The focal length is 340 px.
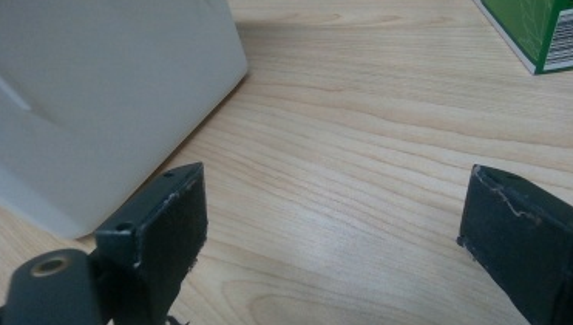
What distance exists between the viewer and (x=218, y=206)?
0.542 feet

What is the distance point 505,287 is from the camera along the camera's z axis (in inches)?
3.01

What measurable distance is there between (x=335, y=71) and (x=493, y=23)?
4.10 inches

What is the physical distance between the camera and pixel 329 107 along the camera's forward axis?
19.6 centimetres

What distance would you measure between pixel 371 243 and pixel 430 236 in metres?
0.023

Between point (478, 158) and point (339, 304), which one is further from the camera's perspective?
point (478, 158)

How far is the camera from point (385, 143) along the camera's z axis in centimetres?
16.5

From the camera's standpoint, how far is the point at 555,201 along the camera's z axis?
6.8 centimetres

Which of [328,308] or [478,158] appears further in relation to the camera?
[478,158]

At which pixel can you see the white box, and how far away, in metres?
(90, 82), 0.149 metres

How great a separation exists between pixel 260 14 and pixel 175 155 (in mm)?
185

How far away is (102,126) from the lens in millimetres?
158

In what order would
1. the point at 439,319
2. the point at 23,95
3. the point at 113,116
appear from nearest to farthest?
the point at 439,319, the point at 23,95, the point at 113,116

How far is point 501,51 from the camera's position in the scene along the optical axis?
19.1cm

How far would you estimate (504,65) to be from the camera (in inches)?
7.17

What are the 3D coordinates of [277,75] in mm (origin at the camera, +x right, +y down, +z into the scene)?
(-6, -61, 236)

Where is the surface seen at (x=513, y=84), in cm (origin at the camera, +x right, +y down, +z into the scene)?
(11.9, -4.1, 17.0)

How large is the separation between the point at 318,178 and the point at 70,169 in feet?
0.365
